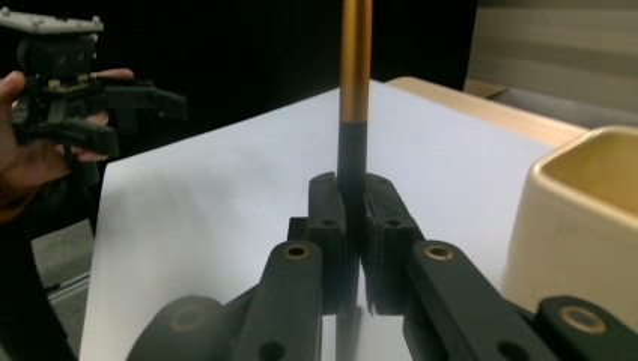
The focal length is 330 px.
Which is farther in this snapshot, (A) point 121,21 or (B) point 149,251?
(A) point 121,21

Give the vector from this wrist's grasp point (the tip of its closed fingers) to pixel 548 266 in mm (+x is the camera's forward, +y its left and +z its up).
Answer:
(62, -114, -40)

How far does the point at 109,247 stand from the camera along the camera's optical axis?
13.81 inches

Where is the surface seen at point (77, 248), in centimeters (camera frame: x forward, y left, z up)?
(138.2, 102.8, -29.6)

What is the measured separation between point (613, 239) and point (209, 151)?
472 millimetres

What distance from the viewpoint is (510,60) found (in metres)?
1.441

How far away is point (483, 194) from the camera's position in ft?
1.053

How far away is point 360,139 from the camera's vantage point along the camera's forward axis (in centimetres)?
9.1

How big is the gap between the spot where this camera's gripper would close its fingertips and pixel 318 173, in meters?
0.290

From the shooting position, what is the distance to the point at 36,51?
27.8 centimetres

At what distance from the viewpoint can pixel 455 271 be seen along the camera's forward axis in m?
0.063

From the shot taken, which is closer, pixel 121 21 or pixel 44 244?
pixel 121 21

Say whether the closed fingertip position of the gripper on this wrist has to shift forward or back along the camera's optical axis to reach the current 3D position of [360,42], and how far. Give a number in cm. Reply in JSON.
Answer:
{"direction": "back", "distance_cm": 2.7}

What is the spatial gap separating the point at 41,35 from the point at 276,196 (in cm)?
25.6

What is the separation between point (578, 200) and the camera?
14.7 cm

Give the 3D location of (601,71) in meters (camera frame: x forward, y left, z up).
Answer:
(1.178, -1.026, 0.393)

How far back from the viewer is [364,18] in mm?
84

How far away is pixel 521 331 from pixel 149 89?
1.232ft

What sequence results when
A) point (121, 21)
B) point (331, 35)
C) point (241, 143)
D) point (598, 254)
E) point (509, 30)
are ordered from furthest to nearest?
point (509, 30), point (331, 35), point (121, 21), point (241, 143), point (598, 254)

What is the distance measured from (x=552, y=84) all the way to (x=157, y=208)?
155.2 cm

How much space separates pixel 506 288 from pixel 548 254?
0.054m

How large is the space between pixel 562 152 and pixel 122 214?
1.440ft

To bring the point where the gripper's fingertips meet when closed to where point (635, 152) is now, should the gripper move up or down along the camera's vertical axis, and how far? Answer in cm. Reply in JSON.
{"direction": "up", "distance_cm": 2.2}

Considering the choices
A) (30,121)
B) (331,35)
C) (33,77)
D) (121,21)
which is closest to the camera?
(30,121)

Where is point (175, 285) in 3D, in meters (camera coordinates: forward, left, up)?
(0.291, 0.128, -0.095)

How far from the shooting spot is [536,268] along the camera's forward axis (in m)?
0.182

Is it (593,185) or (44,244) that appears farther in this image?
(44,244)
